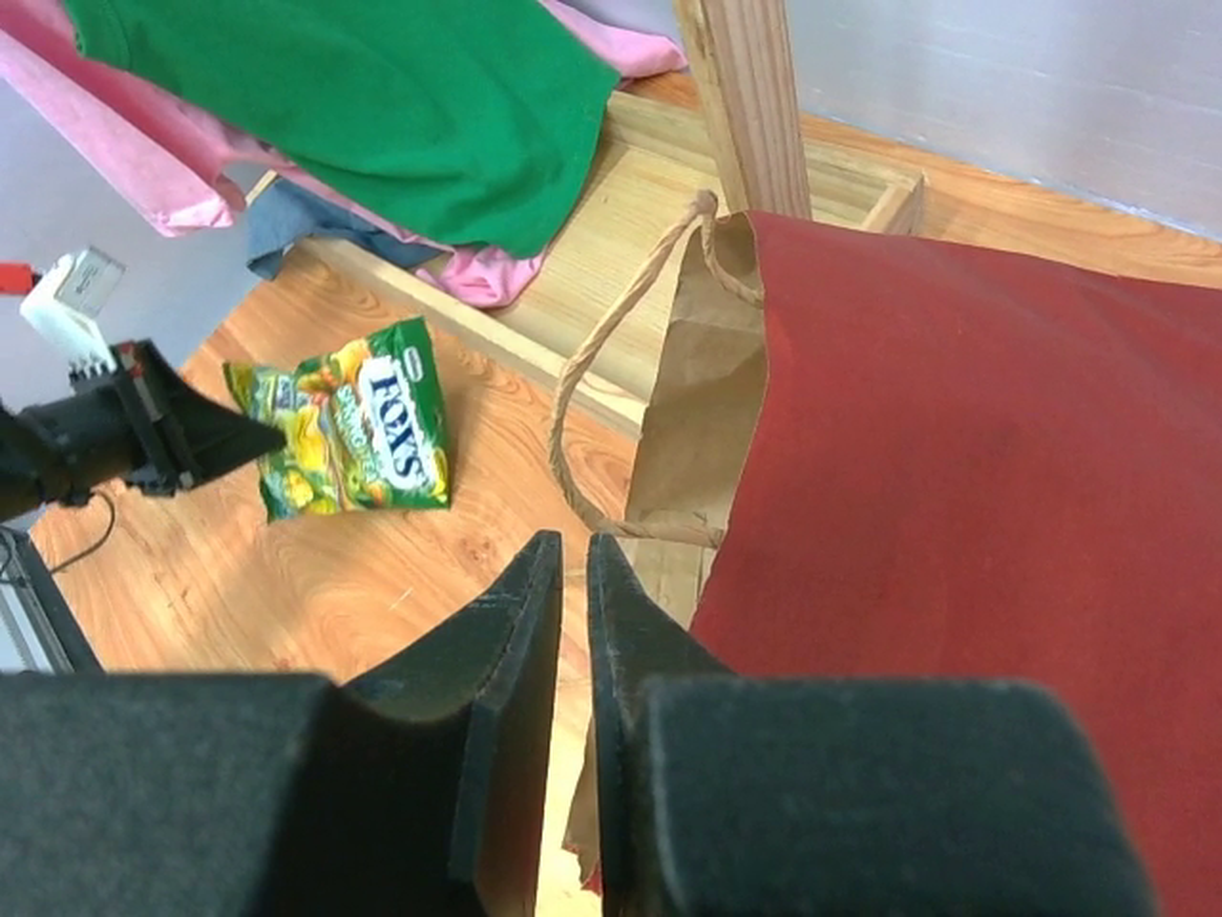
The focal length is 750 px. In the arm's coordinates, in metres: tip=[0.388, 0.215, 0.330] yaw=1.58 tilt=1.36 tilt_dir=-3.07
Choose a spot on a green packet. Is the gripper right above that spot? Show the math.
Green packet: pixel (358, 411)
Spot straight below the gripper: (764, 740)
Offset right in the image ≈ -0.257 m
Offset up in the image ≈ 0.223 m
Image right, in the arm's axes = (cos(yaw), sin(yaw)) = (cos(1.58), sin(1.58)) = (-0.009, 1.000)
Image up, in the arm's axes = (-sin(yaw), cos(yaw)) = (-1.000, -0.009)
Move = offset right × image right + offset up × image up = -0.257 × (-0.009, 1.000) + 0.223 × (-1.000, -0.009) = (-0.221, -0.259) m
New position = tip + move = (0.388, 0.215) + (-0.221, -0.259) = (0.167, -0.044) m
Distance to move = √((-0.221)² + (-0.259)²) = 0.340 m
Lined up (within 0.02 m)? 0.340 ≥ 0.02, so no
